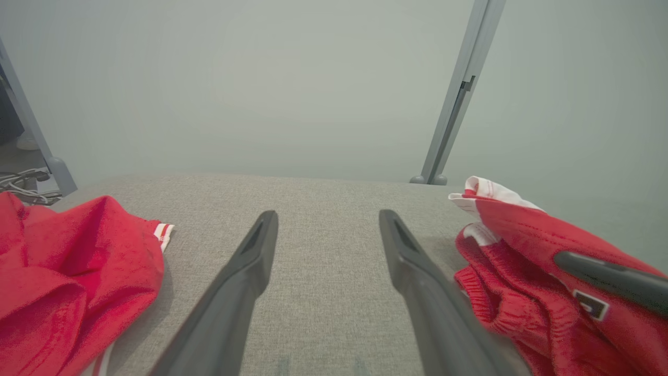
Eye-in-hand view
the point at (592, 76) vs the point at (390, 231) nearer:
point at (390, 231)
less depth (the point at (78, 212) vs the point at (590, 80)):
point at (78, 212)
est. distance the point at (390, 231) to the point at (590, 80) (meters):
0.865
proximity winner the point at (500, 213) vs the point at (369, 102):
point at (500, 213)
Distance (the point at (78, 212), the point at (81, 130)) (meters):
0.620
estimated depth of the point at (81, 130) (meters):
0.574
